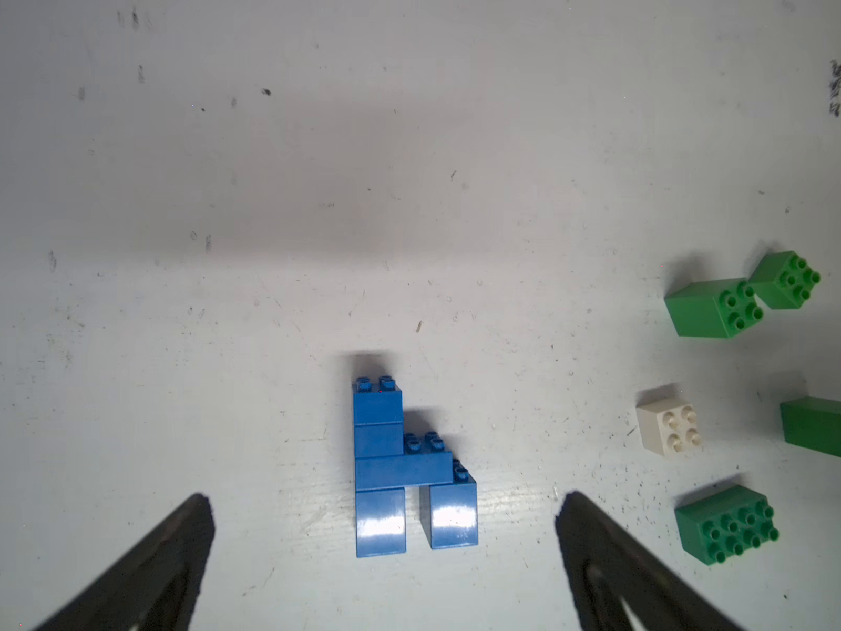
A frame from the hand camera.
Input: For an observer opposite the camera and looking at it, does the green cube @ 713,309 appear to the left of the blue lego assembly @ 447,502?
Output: Yes
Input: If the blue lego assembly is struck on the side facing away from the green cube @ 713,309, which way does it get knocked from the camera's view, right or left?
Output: Right
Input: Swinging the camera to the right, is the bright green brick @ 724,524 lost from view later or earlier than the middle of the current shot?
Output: Later
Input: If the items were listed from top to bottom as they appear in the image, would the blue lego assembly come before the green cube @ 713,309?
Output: No
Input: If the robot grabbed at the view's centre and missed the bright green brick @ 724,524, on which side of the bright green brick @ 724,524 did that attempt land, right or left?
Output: Left
